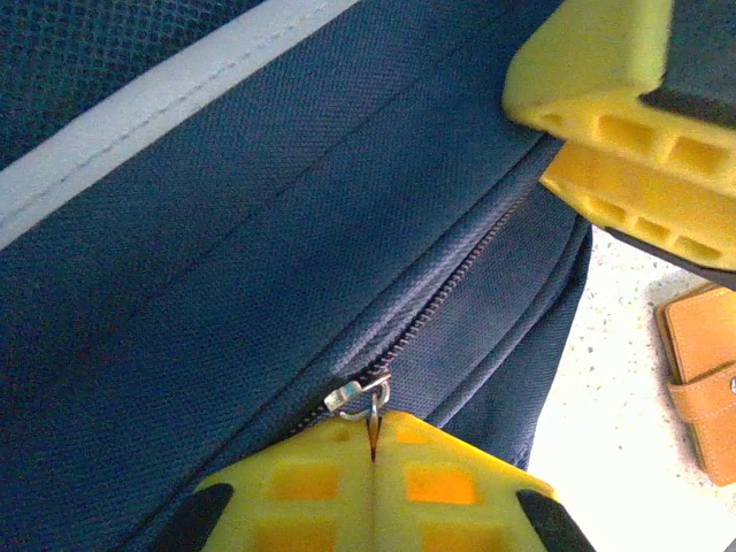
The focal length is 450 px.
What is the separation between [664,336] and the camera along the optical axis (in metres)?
0.248

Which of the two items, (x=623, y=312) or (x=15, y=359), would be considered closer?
(x=15, y=359)

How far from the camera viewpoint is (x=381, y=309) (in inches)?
3.32

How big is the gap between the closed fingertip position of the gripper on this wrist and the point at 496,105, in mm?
77

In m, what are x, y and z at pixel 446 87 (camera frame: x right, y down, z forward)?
(0.017, -0.042, 0.099)

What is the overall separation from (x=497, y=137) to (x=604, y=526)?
0.234m

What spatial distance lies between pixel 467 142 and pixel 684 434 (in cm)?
25.6

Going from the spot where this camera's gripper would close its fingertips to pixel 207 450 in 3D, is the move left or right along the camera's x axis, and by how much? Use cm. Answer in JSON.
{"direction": "left", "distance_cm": 2.9}

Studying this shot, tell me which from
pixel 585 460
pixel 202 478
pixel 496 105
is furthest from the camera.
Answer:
pixel 585 460

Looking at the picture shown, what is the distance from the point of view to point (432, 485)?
2.80 inches

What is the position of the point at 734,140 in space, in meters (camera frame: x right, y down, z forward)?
(0.055, -0.020, 0.066)

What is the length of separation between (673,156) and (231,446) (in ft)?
0.308

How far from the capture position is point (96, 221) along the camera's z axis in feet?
0.270

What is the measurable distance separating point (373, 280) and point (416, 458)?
3.2 cm

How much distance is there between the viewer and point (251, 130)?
86mm

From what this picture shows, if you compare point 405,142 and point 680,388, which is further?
point 680,388

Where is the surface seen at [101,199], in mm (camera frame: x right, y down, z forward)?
(-50, -14, 83)

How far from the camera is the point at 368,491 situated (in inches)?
2.47

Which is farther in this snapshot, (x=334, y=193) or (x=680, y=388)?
(x=680, y=388)

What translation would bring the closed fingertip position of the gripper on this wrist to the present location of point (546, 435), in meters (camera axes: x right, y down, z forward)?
(0.090, 0.047, 0.133)

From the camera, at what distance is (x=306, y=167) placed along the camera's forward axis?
0.296 feet

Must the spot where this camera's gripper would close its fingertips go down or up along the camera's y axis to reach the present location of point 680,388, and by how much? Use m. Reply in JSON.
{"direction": "down", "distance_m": 0.027}

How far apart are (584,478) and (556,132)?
0.681 ft

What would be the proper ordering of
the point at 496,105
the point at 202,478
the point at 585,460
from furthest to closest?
the point at 585,460
the point at 496,105
the point at 202,478

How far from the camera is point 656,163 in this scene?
0.269 ft

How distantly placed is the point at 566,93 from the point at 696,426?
0.244 meters

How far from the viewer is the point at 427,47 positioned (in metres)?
0.099
